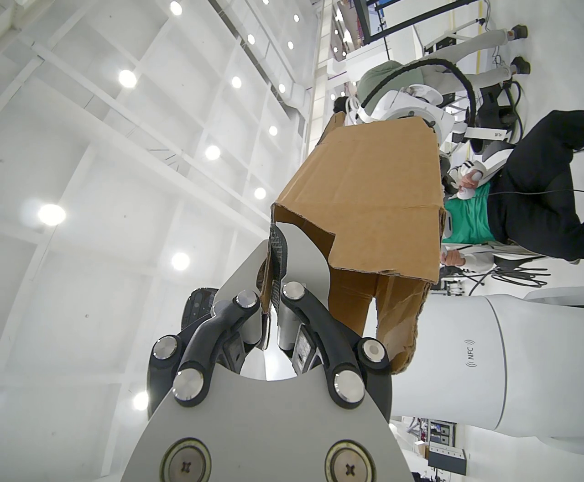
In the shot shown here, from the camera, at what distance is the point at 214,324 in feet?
0.25

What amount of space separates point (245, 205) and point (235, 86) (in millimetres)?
2094

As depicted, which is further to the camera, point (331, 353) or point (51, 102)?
point (51, 102)

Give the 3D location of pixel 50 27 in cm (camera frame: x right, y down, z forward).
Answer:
(-252.2, -240.9, 214.3)

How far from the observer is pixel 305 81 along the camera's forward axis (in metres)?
4.84

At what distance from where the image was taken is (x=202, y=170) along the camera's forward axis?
341.4 centimetres

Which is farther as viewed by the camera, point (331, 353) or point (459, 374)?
point (459, 374)

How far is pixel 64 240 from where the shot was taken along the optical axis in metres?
2.64

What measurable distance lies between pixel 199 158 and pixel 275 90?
8.014 feet

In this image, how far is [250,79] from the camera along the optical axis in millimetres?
3922

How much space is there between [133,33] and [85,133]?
1.52m

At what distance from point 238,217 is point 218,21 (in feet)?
10.68

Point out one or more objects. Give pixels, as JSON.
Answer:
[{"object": "carton", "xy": [378, 196]}]

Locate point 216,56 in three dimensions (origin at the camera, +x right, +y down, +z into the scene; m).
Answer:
(-0.945, -2.961, 3.429)

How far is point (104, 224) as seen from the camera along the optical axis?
2899 mm

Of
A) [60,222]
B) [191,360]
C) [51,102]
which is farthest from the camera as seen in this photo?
[60,222]

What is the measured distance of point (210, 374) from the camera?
0.06m

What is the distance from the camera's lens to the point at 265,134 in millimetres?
4241
